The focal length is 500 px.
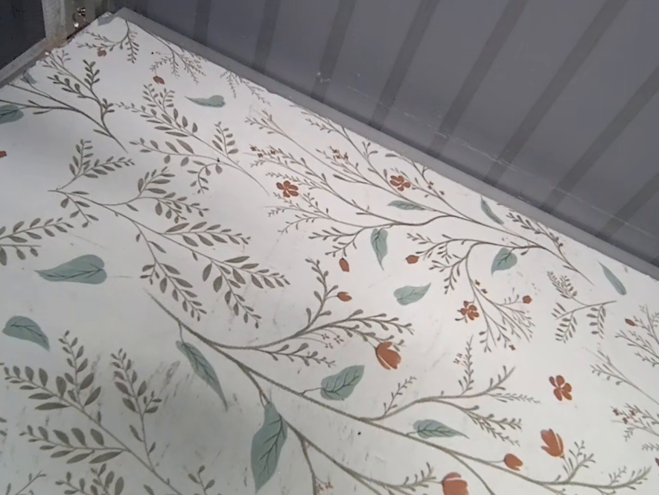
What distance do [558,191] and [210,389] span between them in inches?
13.84

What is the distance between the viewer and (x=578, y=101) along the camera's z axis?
401 millimetres

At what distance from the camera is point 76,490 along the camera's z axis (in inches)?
7.68

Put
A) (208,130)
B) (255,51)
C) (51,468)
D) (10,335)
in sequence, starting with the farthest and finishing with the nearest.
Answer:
(255,51), (208,130), (10,335), (51,468)

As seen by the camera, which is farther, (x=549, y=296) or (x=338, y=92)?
(x=338, y=92)

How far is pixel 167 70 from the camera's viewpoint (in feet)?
1.249

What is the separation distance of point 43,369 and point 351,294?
168mm

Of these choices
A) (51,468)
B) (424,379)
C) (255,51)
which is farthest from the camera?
(255,51)

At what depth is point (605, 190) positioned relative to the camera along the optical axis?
1.437 feet

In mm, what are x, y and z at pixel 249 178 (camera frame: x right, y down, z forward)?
(-54, -42, 339)

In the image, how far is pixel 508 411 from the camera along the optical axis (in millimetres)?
289

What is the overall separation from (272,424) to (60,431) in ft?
0.308

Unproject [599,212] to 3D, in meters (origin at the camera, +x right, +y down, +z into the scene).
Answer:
(0.236, -0.027, 0.452)

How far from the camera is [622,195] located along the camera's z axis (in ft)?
1.436

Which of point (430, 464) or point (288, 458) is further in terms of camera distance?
point (430, 464)

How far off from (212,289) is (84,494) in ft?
0.373

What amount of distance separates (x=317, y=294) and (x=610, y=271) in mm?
251

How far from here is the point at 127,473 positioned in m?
0.206

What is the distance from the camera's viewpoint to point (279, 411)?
0.245m

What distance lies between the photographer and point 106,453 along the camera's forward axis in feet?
0.682

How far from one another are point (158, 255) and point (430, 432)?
0.175m

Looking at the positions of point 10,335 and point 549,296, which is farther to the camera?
point 549,296

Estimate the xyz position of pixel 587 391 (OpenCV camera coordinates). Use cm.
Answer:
(16.3, 8.6, 31.8)
